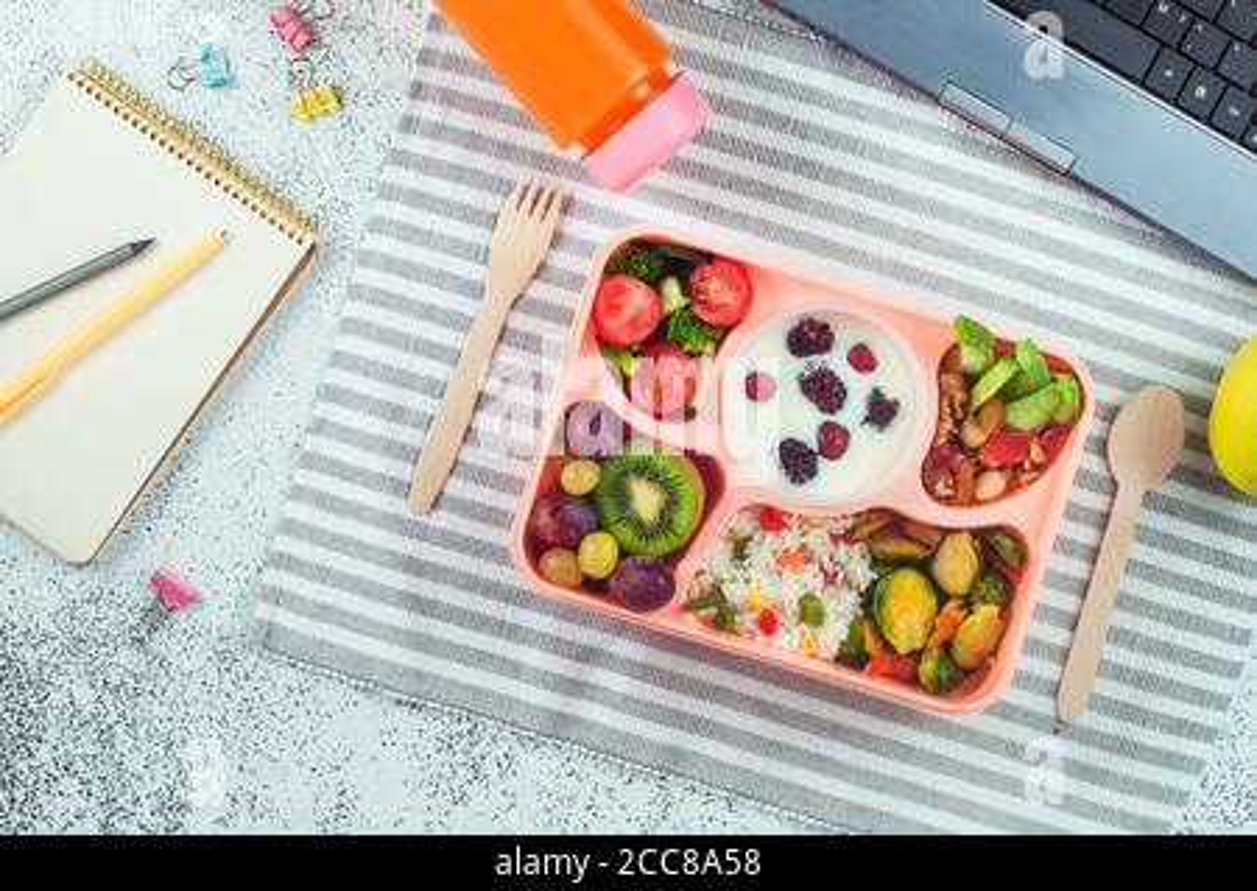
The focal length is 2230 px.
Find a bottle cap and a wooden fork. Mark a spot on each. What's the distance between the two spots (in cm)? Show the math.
Bottle cap: pixel (649, 138), depth ≈ 98.9 cm
Wooden fork: pixel (487, 328), depth ≈ 105.8 cm
Gap across the image ≈ 11.1 cm
Depth gap = 105.8 − 98.9 = 6.9 cm
Distance = √(gap across the image² + depth gap²) = √(11.1² + 6.9²) = 13.1 cm
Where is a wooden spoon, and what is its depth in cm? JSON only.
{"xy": [1135, 479], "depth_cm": 105.5}
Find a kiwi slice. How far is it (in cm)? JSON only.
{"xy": [649, 498], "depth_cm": 100.7}
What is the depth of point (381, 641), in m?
1.071
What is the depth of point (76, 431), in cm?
106.7
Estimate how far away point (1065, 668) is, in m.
1.060
